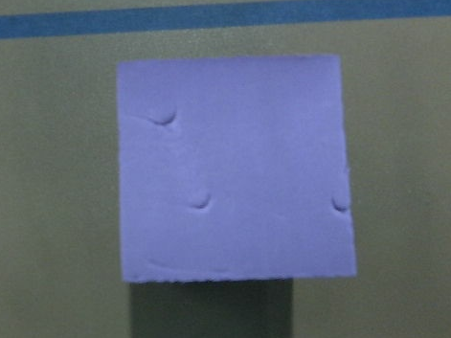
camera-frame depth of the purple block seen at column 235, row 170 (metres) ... 0.117
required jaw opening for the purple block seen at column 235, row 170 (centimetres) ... 6.0
